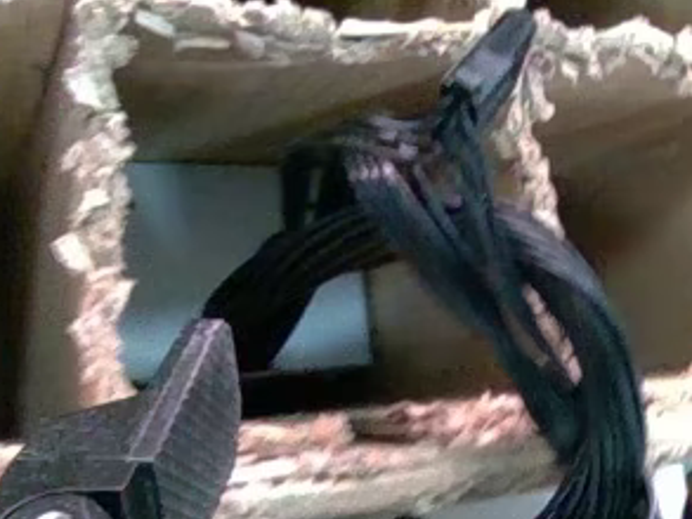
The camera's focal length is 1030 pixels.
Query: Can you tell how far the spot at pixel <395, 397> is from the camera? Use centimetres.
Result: The spot at pixel <395, 397> sits about 31.3 cm away.
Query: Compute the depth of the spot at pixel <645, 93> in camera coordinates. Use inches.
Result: I'd say 10.4 in.
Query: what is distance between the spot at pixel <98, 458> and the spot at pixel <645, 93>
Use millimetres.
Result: It comes to 193 mm.
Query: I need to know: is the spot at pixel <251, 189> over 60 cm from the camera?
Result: no
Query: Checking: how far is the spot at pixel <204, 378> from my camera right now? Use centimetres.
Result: Maybe 13.7 cm.
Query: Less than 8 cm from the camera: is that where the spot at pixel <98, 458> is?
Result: no
